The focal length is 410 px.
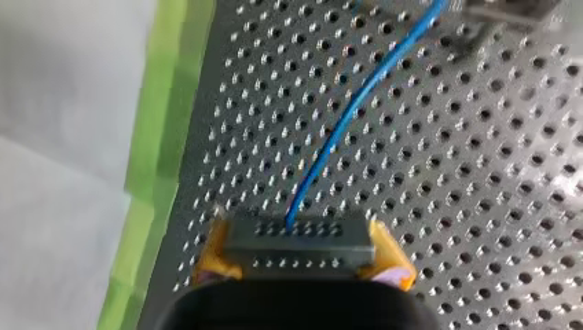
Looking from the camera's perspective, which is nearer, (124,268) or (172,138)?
(172,138)

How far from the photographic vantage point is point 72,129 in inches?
14.98

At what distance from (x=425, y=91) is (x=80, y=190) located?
31.6cm

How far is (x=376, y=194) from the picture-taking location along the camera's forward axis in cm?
30.8

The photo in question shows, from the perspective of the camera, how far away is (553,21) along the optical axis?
0.860ft

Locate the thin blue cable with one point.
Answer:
(358, 103)

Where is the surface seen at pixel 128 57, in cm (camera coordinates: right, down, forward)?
(-14.0, -10.2, 35.3)

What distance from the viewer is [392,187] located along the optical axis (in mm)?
304

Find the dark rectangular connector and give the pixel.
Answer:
(303,238)

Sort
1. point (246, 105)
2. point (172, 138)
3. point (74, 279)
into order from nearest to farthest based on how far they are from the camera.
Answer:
point (246, 105) < point (172, 138) < point (74, 279)

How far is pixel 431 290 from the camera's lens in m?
0.307

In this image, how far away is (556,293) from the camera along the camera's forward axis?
0.284m

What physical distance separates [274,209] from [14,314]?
33.3 centimetres

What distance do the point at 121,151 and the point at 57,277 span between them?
0.157m

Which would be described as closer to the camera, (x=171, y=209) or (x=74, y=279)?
(x=171, y=209)

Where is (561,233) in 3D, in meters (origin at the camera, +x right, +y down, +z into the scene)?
(0.179, 0.038, 0.277)

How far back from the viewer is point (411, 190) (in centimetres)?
30.0

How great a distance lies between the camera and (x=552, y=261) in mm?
281

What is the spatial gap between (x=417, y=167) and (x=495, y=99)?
67 millimetres
